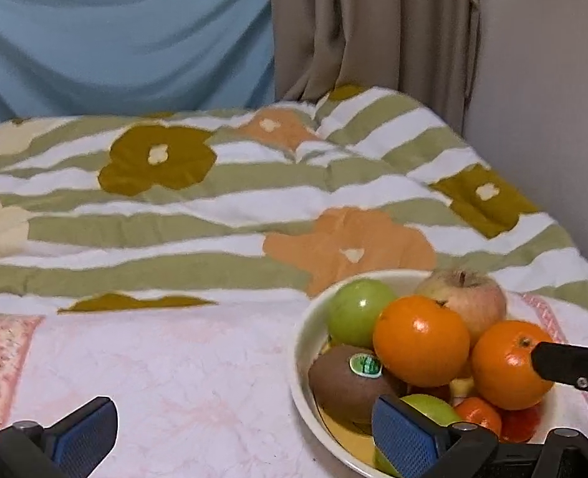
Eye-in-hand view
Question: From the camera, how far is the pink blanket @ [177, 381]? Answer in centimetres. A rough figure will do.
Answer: 31 centimetres.

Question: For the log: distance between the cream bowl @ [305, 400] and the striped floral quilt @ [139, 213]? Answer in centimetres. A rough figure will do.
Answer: 63 centimetres.

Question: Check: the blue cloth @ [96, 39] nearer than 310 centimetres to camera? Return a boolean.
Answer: True

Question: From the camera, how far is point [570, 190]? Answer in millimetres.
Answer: 1033 millimetres.

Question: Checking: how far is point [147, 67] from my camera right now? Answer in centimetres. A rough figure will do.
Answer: 138 centimetres.

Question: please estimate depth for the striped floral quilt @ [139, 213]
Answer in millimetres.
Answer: 818 millimetres.

